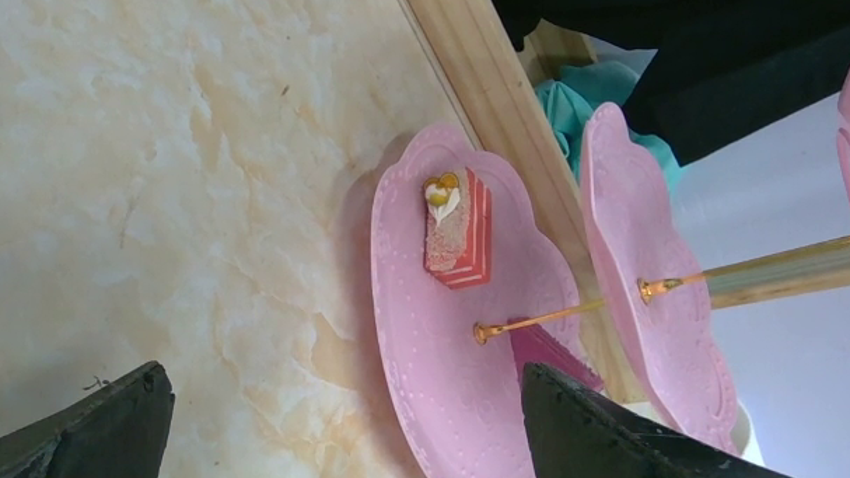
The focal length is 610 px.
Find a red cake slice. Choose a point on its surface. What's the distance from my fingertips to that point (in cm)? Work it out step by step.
Where the fingertips would meet: at (343, 363), depth ≈ 14.9 cm
Red cake slice: at (458, 255), depth ≈ 33.9 cm
Ahead = object depth − fingertip depth = 33.9 − 14.9 = 19.0 cm
Right of the fingertips ≈ 6.5 cm
Down from the fingertips ≈ -3.5 cm
Total distance = √(ahead² + right² + down²) = √(19.0² + 6.5² + (-3.5)²) = 20.4 cm
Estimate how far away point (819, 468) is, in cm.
75.9
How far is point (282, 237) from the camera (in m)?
0.273
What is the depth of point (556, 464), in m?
0.115
